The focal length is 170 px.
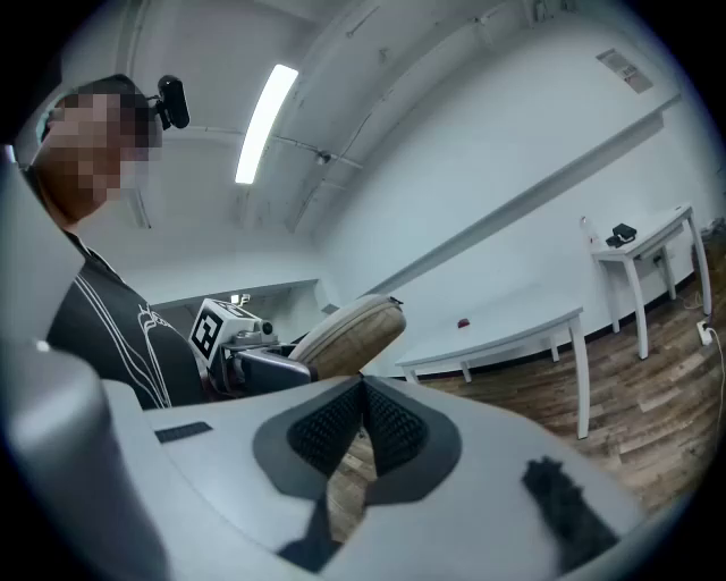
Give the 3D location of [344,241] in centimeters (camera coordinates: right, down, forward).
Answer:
(-27.9, -67.7, 237.7)

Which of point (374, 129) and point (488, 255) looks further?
point (374, 129)

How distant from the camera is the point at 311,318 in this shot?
3.456 metres

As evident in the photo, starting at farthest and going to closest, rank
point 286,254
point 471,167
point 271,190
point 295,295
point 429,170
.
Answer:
point 295,295 > point 286,254 > point 271,190 > point 429,170 > point 471,167

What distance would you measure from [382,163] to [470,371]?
2.592 meters

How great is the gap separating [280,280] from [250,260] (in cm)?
51.0

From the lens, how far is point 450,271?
160.9 cm

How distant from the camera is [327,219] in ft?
8.399

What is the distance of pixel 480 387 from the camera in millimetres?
1347

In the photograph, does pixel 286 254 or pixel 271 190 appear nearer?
pixel 271 190

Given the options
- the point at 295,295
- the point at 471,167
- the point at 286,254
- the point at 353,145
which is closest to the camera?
the point at 471,167

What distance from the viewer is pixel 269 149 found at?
133.5cm

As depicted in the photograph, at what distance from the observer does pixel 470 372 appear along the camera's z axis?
1633mm

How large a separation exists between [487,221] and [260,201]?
2.668 meters

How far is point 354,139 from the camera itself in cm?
151.9

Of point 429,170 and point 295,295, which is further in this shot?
point 295,295

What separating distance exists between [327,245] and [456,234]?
1.902 metres

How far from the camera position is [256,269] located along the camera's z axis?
2.094 m

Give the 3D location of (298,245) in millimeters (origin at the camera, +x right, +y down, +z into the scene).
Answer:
(-1054, -699, 2638)

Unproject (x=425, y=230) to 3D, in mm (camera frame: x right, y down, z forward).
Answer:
(608, -568, 1583)

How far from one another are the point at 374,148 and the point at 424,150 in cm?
70.2

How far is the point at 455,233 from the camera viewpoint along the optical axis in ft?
4.583

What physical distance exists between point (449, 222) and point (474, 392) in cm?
161.6
